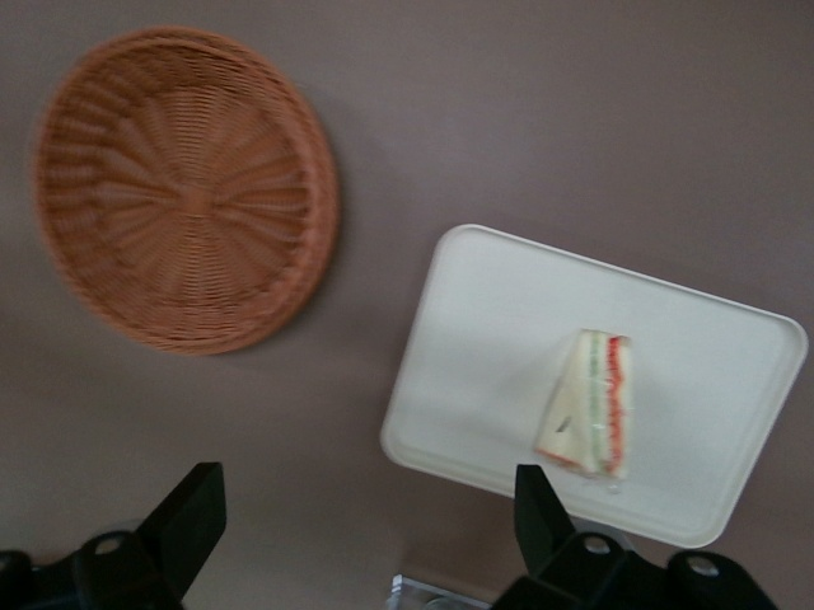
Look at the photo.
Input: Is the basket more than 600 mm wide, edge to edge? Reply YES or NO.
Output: NO
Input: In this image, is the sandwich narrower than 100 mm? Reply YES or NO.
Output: YES
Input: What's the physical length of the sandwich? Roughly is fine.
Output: 154 mm
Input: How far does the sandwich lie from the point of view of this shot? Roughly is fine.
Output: 509 mm
